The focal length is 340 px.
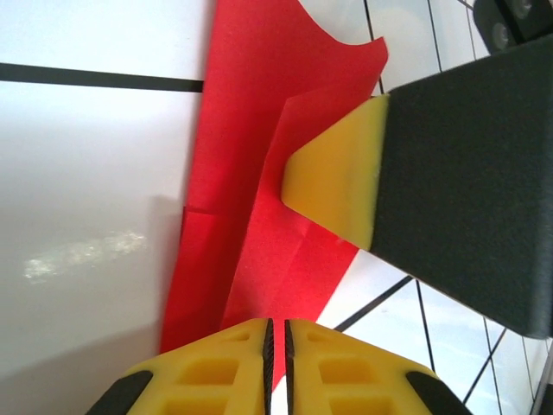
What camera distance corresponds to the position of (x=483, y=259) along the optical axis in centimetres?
5.5

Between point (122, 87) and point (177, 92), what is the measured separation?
0.055 ft

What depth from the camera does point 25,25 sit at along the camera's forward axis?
0.256ft

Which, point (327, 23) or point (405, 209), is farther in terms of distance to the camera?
point (327, 23)

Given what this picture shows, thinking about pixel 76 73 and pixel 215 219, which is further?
pixel 215 219

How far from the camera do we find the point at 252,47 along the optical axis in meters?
0.124

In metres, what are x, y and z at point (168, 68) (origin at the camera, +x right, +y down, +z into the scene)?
(-0.032, -0.042, 0.102)

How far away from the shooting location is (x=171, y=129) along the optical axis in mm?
101

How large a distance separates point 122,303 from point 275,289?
51mm

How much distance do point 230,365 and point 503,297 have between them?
0.168 feet

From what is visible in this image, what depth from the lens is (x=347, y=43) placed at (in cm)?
17.2

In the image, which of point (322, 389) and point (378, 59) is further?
point (378, 59)

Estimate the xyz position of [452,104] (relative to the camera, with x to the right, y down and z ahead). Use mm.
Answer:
(32, -19, 61)

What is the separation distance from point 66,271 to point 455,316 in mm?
235

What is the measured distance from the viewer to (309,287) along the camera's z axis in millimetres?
132

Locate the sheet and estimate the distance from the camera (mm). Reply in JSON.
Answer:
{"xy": [251, 130], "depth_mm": 121}

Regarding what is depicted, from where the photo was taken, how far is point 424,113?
0.066 meters

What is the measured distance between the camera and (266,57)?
12.9cm
